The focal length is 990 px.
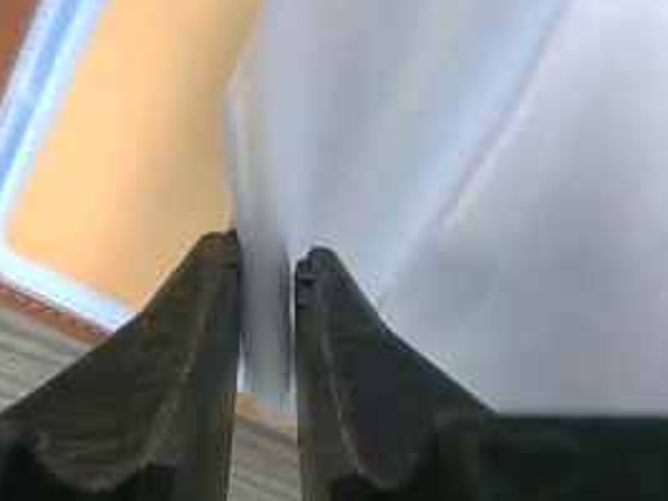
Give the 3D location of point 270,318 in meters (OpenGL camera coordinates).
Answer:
(-0.010, -0.010, -0.154)

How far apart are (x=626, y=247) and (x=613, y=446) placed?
0.459ft

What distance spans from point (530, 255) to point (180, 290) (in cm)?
7.0

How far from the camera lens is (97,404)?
87 mm

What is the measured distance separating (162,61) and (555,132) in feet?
0.221

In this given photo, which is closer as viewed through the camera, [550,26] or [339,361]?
[339,361]

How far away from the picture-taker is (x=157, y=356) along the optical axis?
100 millimetres

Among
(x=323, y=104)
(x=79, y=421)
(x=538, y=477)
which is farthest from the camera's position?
(x=323, y=104)

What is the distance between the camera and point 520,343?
17.1 centimetres

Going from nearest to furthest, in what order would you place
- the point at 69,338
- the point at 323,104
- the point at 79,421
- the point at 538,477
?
1. the point at 538,477
2. the point at 79,421
3. the point at 323,104
4. the point at 69,338

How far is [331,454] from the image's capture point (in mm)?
77

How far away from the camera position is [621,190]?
16.8 cm

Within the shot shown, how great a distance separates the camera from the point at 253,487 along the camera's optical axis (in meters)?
0.187

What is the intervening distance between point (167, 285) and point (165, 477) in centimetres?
5.7

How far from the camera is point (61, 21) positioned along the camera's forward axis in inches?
6.53

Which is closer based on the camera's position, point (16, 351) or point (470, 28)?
point (470, 28)

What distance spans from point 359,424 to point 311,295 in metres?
0.040

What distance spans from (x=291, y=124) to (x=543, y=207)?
0.045 m

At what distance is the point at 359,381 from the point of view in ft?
0.310

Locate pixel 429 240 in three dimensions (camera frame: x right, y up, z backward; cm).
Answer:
(1.6, 0.2, -16.8)

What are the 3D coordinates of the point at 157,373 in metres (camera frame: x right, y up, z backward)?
(-0.017, -0.012, -0.095)

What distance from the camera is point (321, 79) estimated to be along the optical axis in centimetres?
16.0
